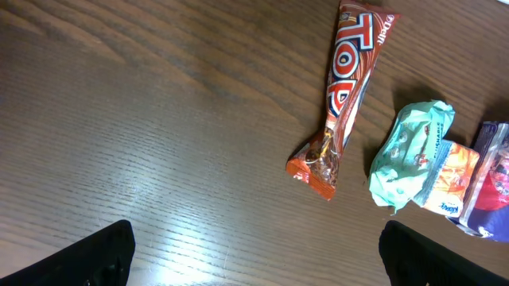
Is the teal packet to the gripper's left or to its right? right
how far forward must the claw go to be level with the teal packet 5.5 inches
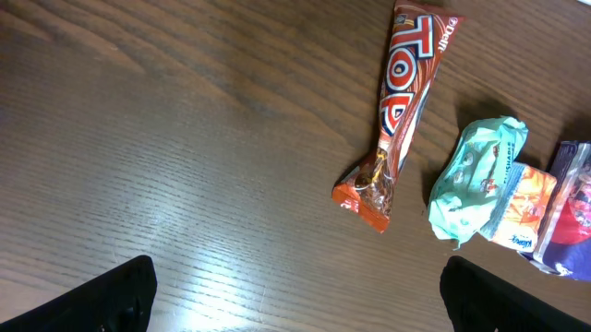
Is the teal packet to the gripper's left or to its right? right
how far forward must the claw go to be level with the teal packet 5.5 inches
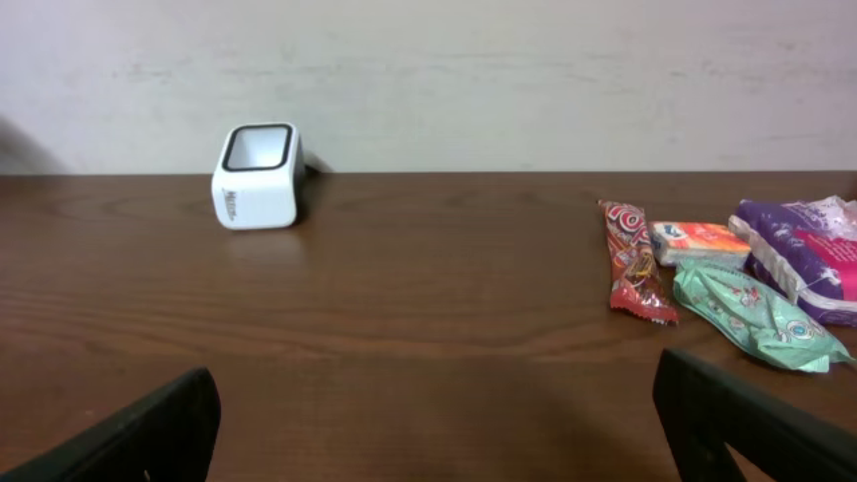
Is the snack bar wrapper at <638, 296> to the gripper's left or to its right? right
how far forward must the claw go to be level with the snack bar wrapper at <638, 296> 8.8 inches
